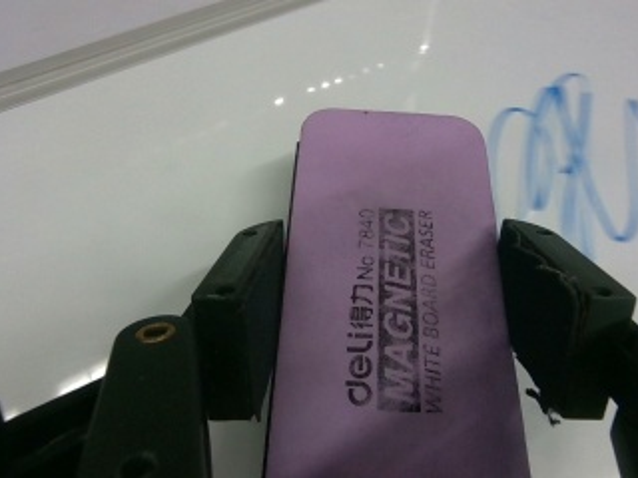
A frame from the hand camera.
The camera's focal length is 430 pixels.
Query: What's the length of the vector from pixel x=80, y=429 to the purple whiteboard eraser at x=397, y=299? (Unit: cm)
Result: 5.6 centimetres.
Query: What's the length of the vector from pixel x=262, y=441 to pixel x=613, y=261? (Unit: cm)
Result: 11.6 centimetres.
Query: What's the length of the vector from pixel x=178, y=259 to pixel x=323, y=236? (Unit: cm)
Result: 5.9 centimetres.
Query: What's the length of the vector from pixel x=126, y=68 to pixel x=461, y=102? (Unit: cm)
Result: 12.5 centimetres.
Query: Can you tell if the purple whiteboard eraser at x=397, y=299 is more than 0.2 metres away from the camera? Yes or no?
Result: No.
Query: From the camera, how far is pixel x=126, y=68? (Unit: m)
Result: 0.165 metres.
